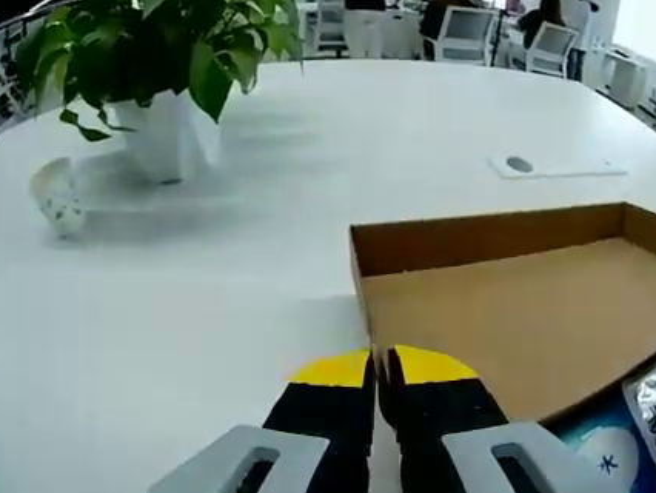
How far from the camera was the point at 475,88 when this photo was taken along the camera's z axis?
631mm

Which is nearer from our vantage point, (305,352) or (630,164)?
(305,352)

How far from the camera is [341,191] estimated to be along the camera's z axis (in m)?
0.364

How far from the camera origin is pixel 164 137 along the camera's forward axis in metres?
0.339

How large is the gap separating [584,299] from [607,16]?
6.199 meters

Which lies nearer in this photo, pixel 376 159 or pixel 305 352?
pixel 305 352

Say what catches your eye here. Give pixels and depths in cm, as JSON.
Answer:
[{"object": "lid", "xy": [544, 324], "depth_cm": 15.9}, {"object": "plant", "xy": [159, 54], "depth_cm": 24.5}]

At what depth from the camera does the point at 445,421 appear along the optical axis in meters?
0.069

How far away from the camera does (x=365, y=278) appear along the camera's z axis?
22.6 cm

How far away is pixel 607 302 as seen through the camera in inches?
6.26

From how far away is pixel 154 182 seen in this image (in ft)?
1.302

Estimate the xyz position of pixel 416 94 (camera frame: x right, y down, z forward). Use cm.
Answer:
(17.3, -30.6, 58.9)

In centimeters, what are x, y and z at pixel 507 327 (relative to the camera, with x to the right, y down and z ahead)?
(10.1, 5.0, 16.4)

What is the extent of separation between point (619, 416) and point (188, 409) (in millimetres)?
283

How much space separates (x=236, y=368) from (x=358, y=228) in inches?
5.38

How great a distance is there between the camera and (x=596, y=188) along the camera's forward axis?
348 mm

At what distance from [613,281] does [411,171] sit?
271 millimetres

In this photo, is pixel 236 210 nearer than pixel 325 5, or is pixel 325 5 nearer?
pixel 236 210
